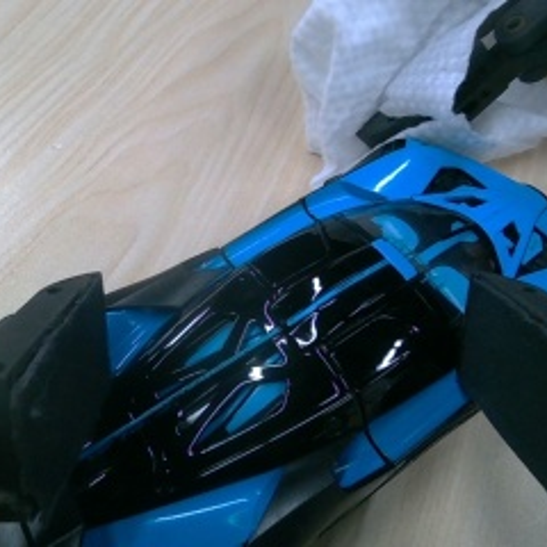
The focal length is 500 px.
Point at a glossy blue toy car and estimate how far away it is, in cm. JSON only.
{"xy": [286, 393], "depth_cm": 9.3}
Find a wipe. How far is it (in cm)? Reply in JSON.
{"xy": [379, 51], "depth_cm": 13.1}
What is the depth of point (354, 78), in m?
0.134
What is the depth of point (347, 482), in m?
0.091
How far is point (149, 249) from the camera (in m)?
0.150
